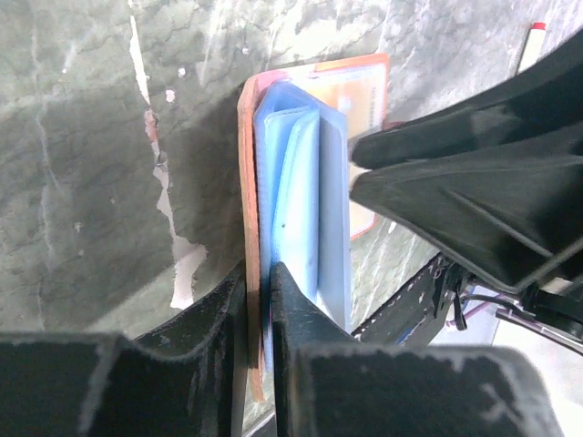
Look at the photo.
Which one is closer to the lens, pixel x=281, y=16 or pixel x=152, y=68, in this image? Pixel x=152, y=68
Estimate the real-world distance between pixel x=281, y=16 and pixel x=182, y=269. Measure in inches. Approximately 4.3 inches
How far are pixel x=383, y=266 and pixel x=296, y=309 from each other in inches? Approximately 8.7 inches
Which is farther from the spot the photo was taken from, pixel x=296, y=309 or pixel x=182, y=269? Pixel x=182, y=269
